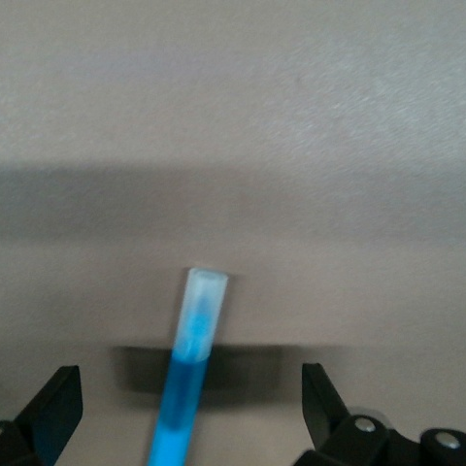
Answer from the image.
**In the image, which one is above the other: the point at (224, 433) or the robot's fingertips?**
the robot's fingertips

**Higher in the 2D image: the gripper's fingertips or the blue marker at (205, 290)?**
the blue marker at (205, 290)

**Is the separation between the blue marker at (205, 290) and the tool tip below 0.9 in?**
no

